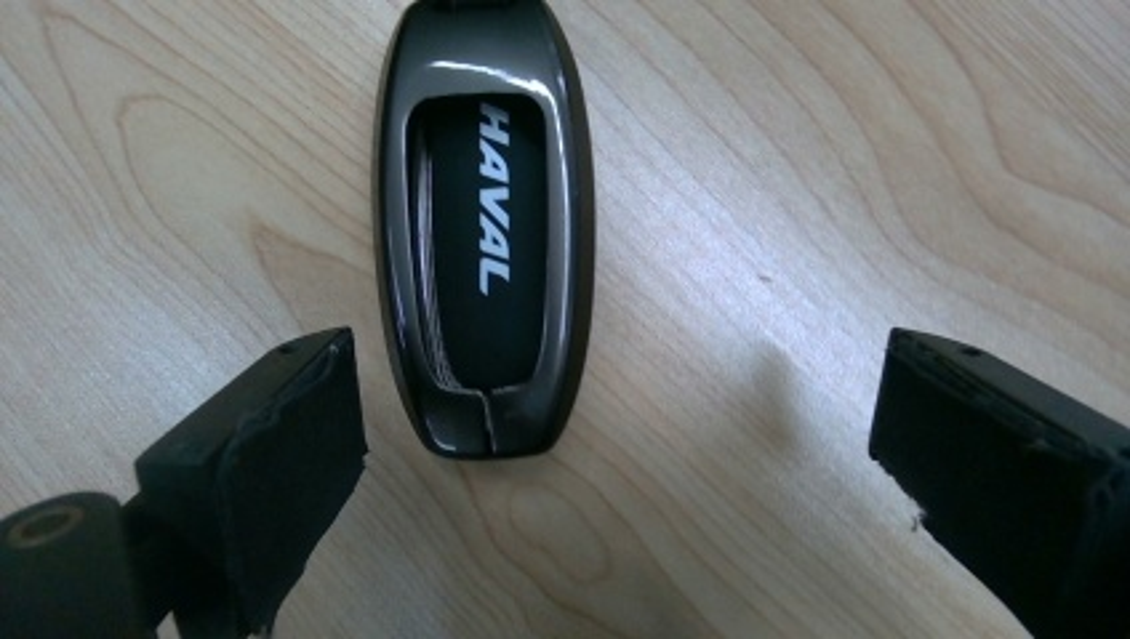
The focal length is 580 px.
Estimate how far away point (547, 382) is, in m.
0.105
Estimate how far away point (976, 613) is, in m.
0.114
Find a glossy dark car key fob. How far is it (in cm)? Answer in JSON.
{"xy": [483, 214], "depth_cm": 11.3}
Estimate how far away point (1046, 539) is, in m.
0.062
